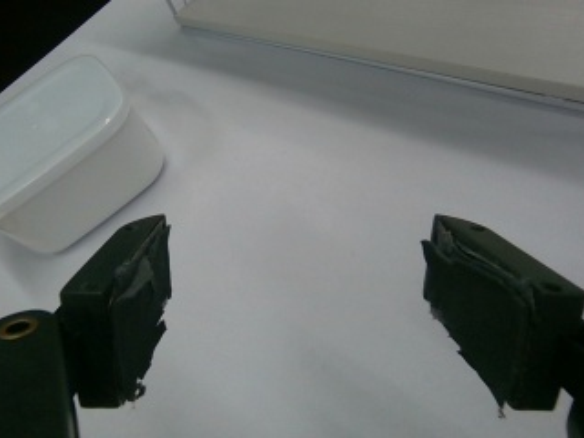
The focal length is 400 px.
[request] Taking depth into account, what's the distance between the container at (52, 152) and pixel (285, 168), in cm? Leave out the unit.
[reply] 14.2
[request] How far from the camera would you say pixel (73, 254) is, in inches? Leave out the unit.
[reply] 10.5
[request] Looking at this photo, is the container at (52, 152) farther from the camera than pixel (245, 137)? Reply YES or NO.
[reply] NO.
